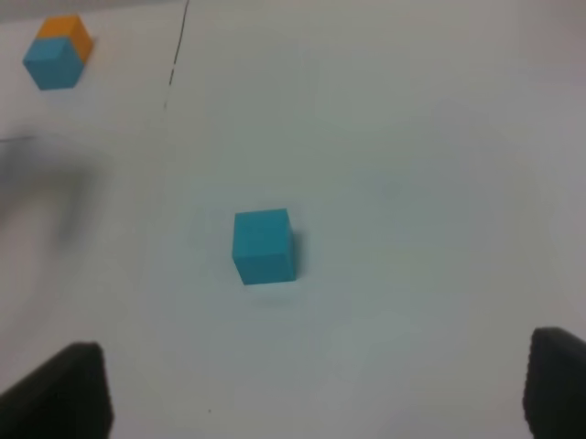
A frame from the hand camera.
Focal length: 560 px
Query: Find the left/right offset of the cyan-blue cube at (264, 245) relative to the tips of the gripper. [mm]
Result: 16 to the left
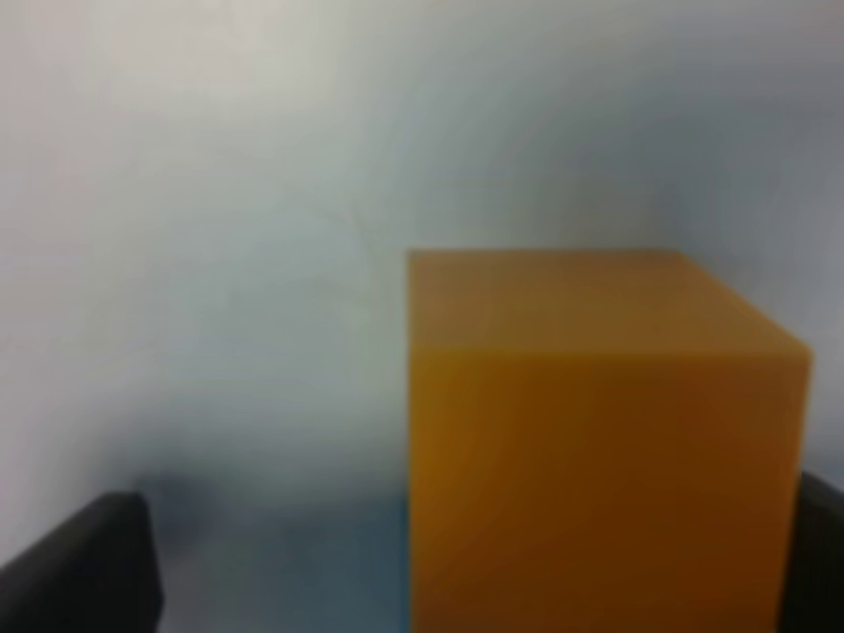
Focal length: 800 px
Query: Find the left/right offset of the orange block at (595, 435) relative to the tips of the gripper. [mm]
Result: 15 to the right
